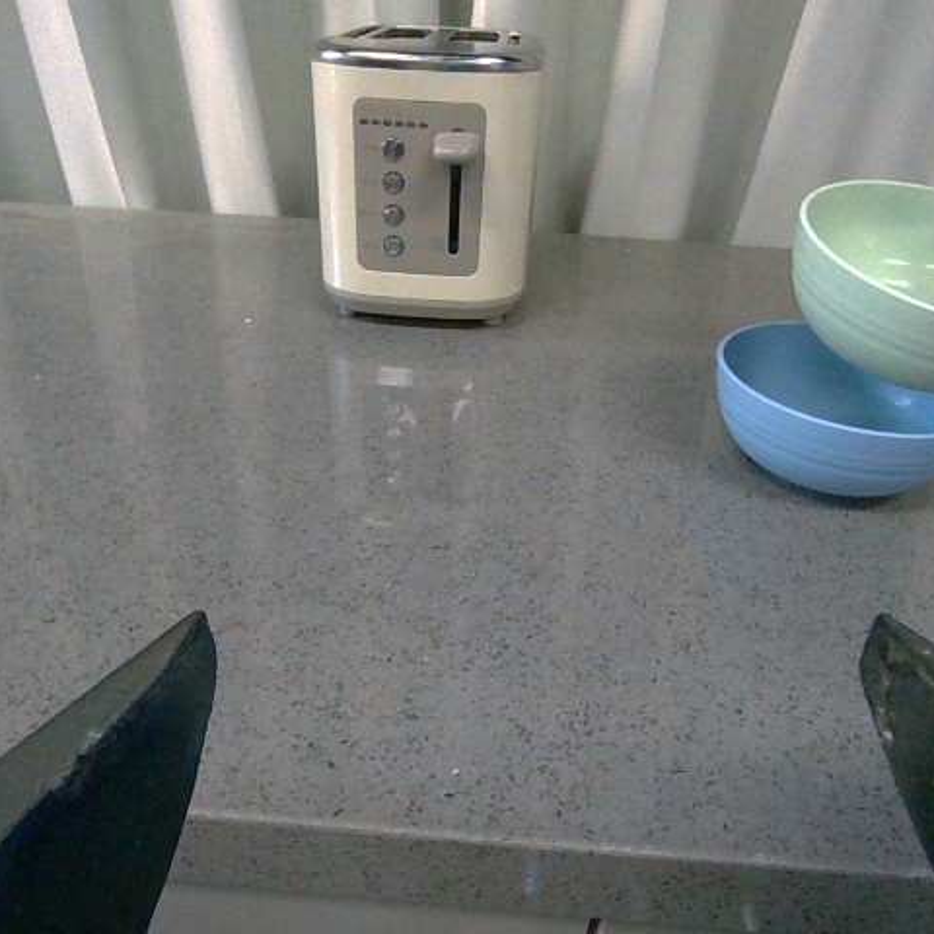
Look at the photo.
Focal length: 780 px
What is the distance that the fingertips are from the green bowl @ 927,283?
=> approx. 417 millimetres
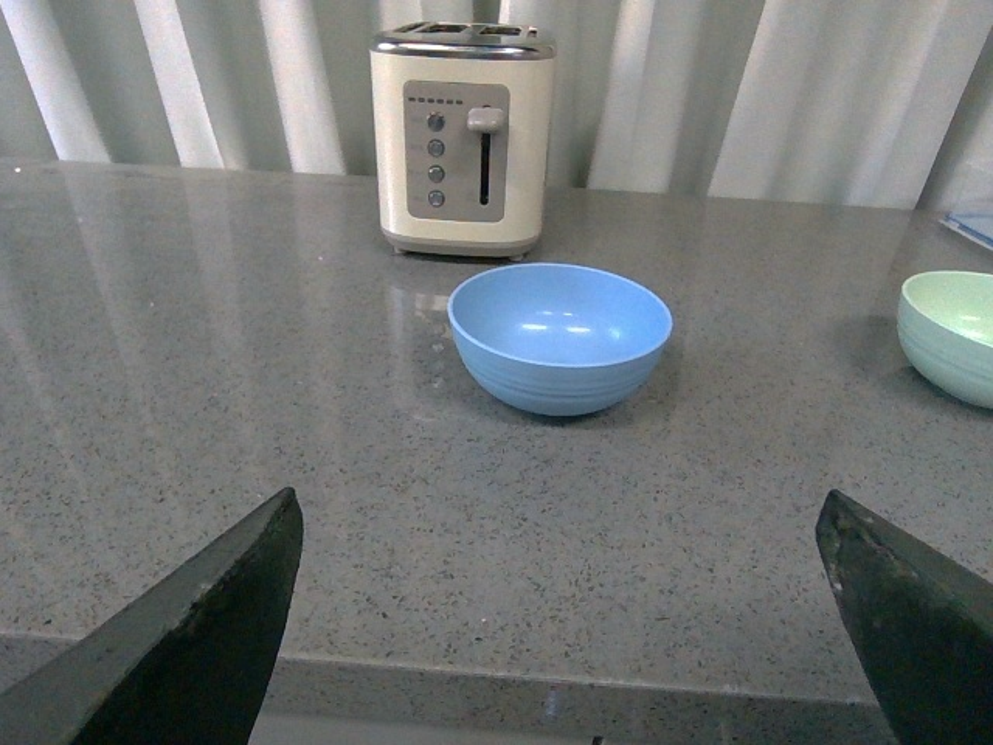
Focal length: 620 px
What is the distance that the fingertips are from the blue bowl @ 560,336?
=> approx. 343 millimetres
